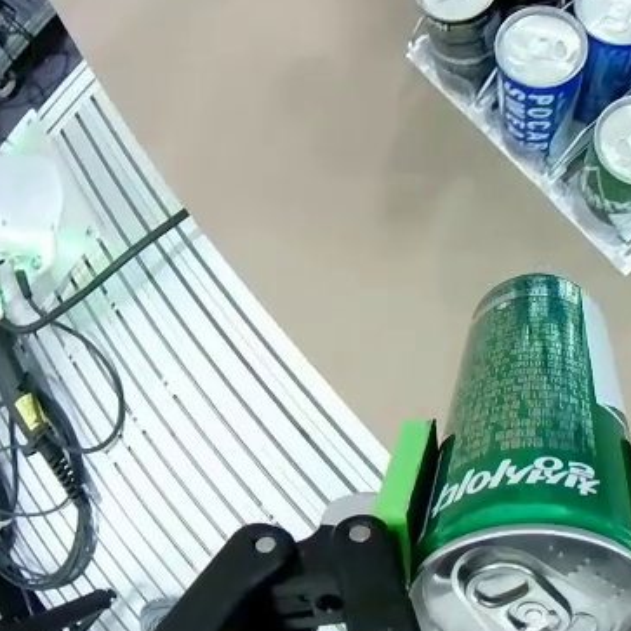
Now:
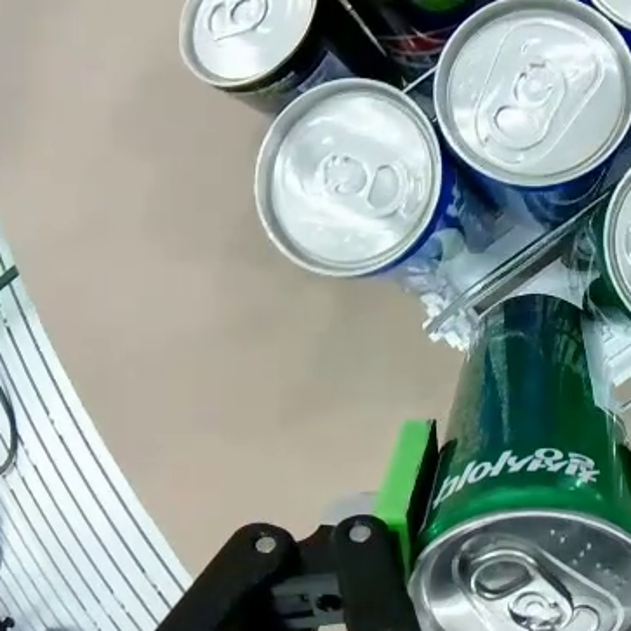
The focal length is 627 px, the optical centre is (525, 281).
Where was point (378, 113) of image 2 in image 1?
[551, 21]
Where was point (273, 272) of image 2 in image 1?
[422, 176]
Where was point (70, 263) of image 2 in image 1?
[243, 197]
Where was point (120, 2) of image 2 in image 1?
[268, 17]
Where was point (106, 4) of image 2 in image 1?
[254, 19]
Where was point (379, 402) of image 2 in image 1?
[506, 248]
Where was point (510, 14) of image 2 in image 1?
out of view
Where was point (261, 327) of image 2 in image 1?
[416, 213]
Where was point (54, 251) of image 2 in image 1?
[226, 191]
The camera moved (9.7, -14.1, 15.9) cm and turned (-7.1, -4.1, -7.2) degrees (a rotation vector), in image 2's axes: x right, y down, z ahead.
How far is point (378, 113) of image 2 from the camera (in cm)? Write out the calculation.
In image 1: (551, 21)
Lens distortion: too large to triangulate
Depth ≈ 15.5 cm
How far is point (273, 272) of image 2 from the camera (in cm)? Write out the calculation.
In image 1: (422, 176)
Lens distortion: too large to triangulate
Depth ≈ 30.4 cm
